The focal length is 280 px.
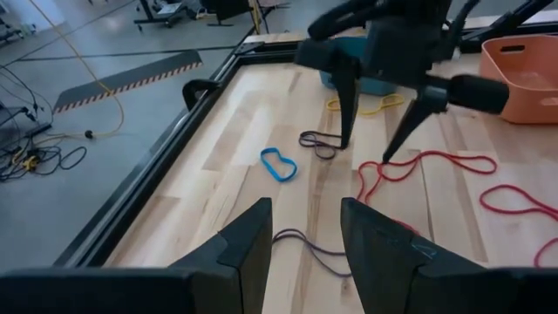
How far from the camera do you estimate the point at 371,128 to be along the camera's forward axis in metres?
0.424

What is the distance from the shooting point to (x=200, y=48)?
3171 millimetres

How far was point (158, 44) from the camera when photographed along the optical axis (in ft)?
11.408

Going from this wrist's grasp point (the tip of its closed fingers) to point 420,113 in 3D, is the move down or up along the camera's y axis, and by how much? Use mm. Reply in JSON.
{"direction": "up", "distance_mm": 61}

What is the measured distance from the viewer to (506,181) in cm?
31.8

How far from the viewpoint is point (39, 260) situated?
1.412 m

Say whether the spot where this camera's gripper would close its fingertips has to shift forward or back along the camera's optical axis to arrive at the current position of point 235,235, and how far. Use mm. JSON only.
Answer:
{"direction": "back", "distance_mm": 36}

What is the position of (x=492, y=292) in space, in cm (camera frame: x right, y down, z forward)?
(3.0, 1.9, 3.9)

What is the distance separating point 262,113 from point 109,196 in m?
1.556

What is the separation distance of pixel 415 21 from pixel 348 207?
188mm

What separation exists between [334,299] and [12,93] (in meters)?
3.976

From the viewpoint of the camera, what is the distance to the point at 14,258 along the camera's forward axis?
56.91 inches

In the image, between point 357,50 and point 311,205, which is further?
point 357,50

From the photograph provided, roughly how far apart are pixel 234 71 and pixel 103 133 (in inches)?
79.55

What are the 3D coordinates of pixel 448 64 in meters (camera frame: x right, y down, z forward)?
(0.310, -0.178, 0.520)

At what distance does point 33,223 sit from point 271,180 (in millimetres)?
1899

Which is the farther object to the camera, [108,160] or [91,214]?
[108,160]

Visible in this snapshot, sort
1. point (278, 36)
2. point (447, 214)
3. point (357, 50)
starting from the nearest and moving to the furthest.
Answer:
point (447, 214) → point (357, 50) → point (278, 36)

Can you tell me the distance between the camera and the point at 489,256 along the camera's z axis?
264mm

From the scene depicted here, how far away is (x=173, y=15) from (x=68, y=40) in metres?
1.570

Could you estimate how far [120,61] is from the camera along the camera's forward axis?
325.8cm

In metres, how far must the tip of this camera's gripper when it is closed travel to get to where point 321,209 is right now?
0.231

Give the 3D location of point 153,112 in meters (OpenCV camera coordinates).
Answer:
(-1.045, -0.390, 2.303)

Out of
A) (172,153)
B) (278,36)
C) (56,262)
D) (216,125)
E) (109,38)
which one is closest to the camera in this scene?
(172,153)

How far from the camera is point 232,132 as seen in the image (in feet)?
1.566

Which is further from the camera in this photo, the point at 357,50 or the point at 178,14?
the point at 178,14

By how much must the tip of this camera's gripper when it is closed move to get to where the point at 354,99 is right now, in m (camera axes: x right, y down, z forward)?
(0.062, -0.078, 0.169)
